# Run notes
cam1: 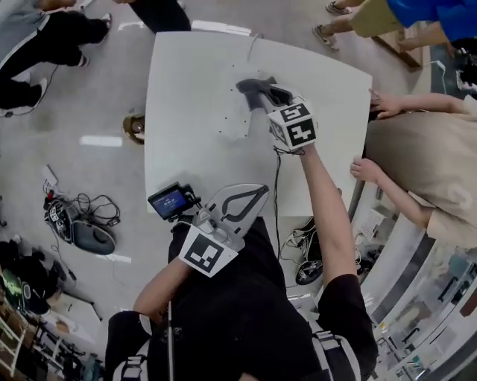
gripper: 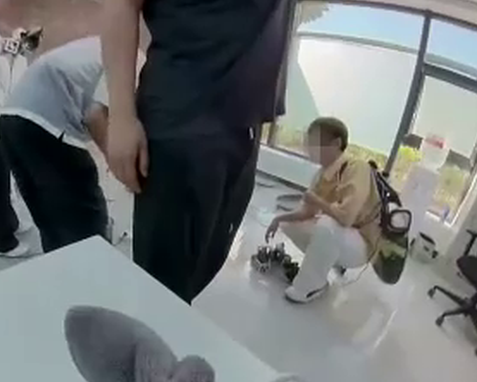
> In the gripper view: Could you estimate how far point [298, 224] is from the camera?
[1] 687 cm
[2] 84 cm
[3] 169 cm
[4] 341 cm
3
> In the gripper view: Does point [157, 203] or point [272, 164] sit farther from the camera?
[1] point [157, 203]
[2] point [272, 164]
2
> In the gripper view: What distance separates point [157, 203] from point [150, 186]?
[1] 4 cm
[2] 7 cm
1
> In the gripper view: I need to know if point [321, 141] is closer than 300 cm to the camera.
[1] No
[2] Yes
2
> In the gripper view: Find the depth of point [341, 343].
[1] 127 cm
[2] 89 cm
1
